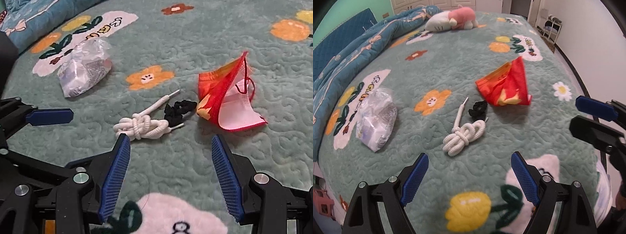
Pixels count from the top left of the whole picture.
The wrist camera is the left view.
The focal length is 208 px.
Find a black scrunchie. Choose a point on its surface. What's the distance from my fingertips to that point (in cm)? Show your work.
Where the fingertips would meet: at (170, 144), depth ≈ 12.9 cm
Black scrunchie: at (179, 110), depth ≈ 28.6 cm
Ahead = object depth - fingertip depth = 28.6 - 12.9 = 15.7 cm
Right of the fingertips ≈ 1.4 cm
Down from the fingertips ≈ -0.5 cm
Total distance = √(ahead² + right² + down²) = √(15.7² + 1.4² + (-0.5)²) = 15.8 cm
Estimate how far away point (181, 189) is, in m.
0.216
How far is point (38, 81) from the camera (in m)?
0.450
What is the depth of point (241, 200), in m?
0.069
